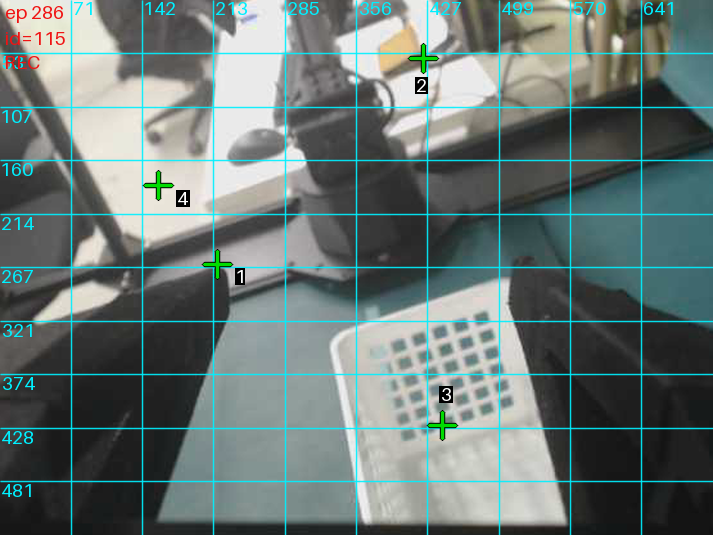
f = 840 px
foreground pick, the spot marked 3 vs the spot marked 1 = The spot marked 3
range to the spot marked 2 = 132.0 cm
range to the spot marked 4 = 250.2 cm
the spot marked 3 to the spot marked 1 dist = 40.2 cm
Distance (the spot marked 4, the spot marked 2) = 138.1 cm
